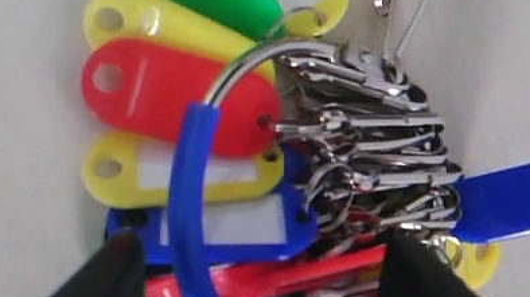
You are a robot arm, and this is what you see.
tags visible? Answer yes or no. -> yes
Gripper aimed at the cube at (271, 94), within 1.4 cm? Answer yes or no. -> cube not visible
